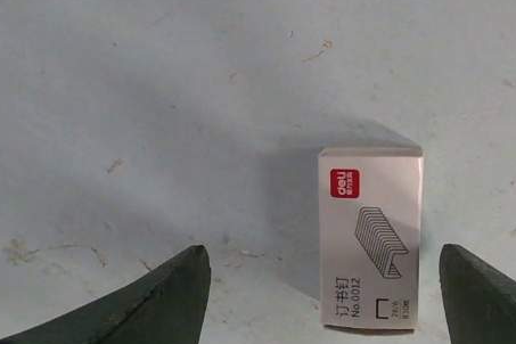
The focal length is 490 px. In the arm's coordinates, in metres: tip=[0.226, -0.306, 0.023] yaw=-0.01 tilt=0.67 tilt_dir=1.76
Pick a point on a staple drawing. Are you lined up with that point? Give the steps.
Staple drawing: pixel (371, 238)
Where the gripper would land if lowered vertically: (323, 254)
Offset right in the picture ≈ 0.015 m
Offset up in the picture ≈ 0.006 m
Picture right, in the arm's axes = (cos(yaw), sin(yaw)) = (cos(-0.01), sin(-0.01)) = (1.000, -0.010)
Picture up, in the arm's axes = (-sin(yaw), cos(yaw)) = (0.010, 1.000)
Move = offset right × picture right + offset up × picture up = 0.015 × (1.000, -0.010) + 0.006 × (0.010, 1.000) = (0.015, 0.006) m
Target = tip + move = (0.226, -0.306) + (0.015, 0.006) = (0.241, -0.300) m
Length of the move = √(0.015² + 0.006²) = 0.016 m
Lined up (within 0.02 m)? 0.016 < 0.02, so yes
